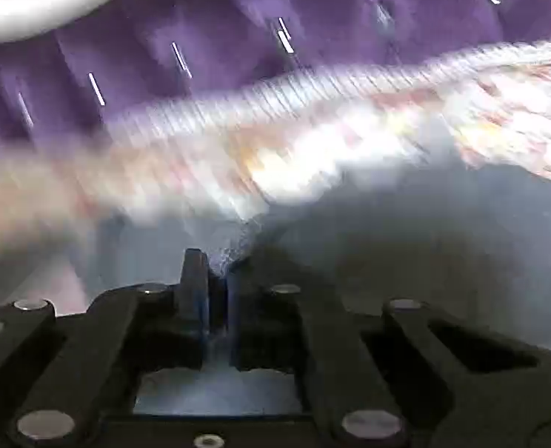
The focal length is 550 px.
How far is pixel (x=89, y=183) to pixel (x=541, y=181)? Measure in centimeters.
33.0 centimeters

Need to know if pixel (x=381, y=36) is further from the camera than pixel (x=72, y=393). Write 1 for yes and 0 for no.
1

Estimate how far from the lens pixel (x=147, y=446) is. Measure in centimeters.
5.8 centimeters

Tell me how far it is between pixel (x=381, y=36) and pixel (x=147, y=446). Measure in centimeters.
41.4 centimeters

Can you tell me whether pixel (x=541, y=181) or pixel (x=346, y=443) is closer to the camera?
pixel (x=346, y=443)

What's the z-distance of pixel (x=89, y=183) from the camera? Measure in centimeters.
42.4 centimeters

